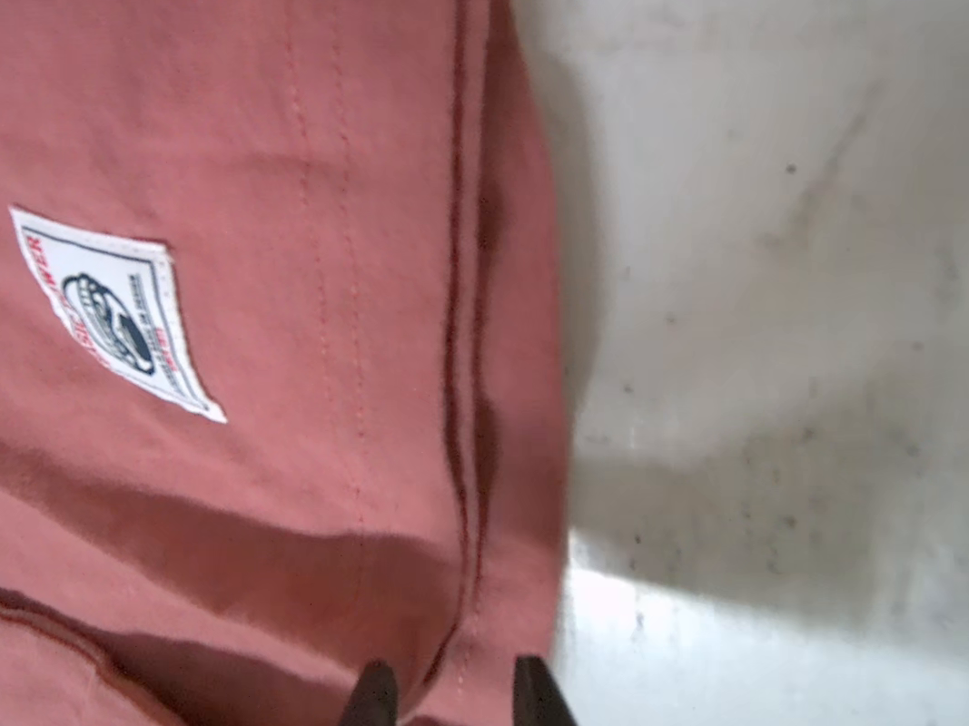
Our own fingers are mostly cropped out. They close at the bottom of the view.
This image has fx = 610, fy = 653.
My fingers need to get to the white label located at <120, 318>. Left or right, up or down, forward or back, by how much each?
63 millimeters to the left; 41 millimeters up; 45 millimeters forward

